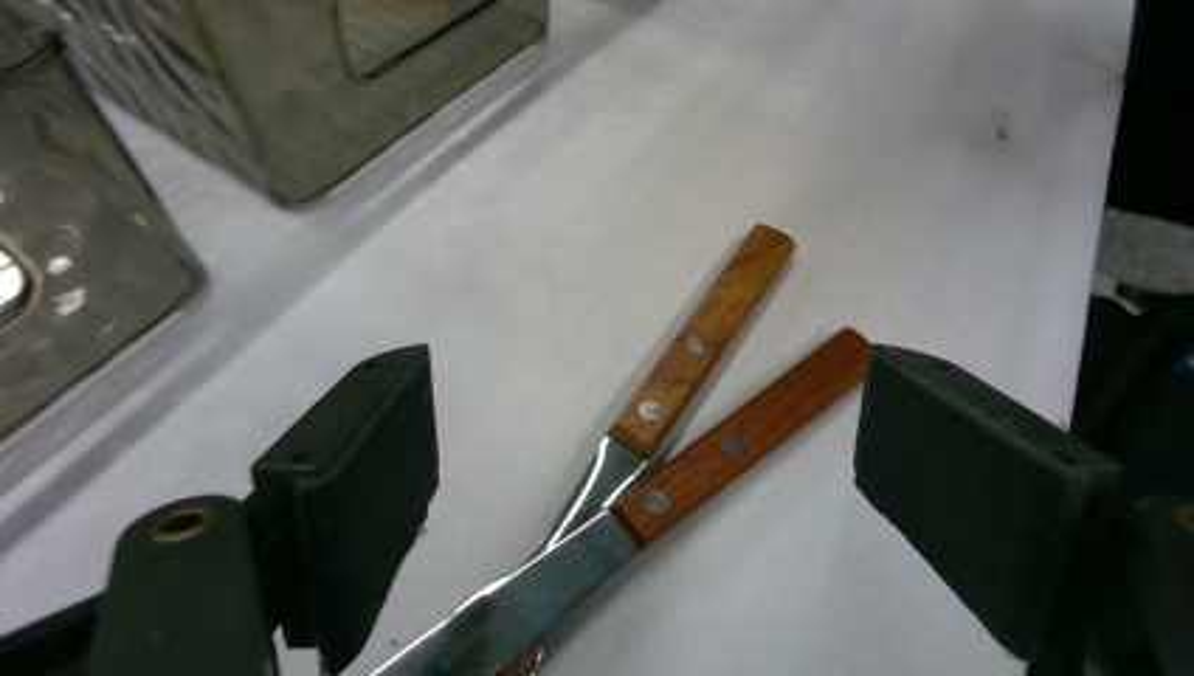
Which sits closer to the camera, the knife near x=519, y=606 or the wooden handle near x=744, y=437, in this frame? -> The knife
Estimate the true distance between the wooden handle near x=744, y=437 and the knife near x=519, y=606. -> 7.0 centimeters
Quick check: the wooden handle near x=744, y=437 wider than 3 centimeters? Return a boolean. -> False
